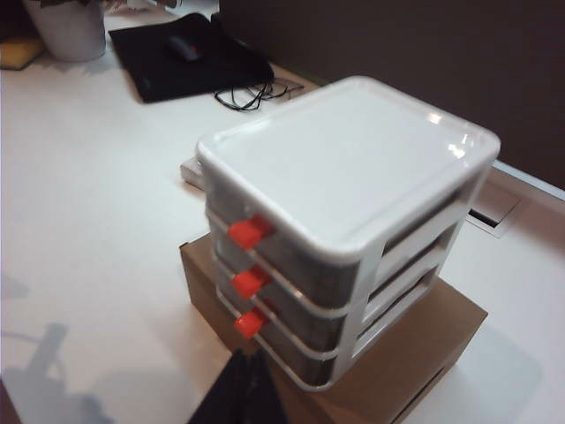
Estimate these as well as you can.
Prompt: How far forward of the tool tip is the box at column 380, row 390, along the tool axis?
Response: Roughly 12.3 centimetres.

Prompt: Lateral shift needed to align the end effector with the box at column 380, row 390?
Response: Right by 7.4 centimetres.

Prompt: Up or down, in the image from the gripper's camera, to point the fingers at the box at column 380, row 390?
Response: Down.

